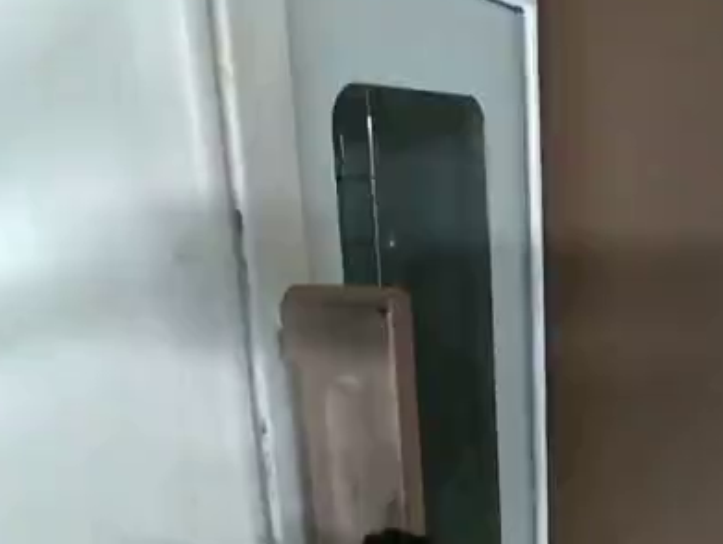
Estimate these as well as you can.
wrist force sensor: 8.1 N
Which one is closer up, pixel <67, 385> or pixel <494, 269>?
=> pixel <67, 385>
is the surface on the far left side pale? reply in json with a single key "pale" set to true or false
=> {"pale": true}
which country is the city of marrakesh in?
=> marrakesh is in morocco.
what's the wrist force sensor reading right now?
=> 8.1 N
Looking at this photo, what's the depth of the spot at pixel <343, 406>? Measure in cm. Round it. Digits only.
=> 15
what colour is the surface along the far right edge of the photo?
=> brown
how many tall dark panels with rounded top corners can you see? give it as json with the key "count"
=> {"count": 1}
